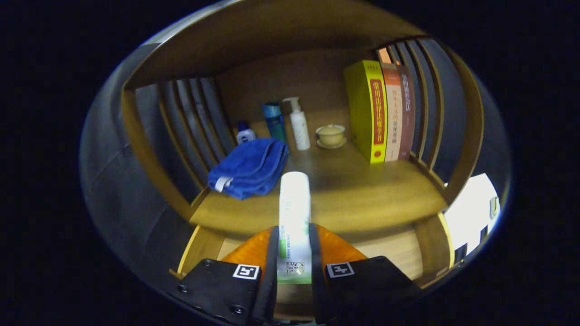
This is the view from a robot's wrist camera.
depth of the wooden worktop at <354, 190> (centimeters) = 24.7
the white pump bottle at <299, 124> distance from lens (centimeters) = 38.7
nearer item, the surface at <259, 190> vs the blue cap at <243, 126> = surface at <259, 190>
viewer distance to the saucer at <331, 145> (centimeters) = 38.4
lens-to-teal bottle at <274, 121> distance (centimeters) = 38.2
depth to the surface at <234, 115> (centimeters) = 43.0
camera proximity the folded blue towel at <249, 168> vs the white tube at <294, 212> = white tube
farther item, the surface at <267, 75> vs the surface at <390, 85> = surface at <267, 75>
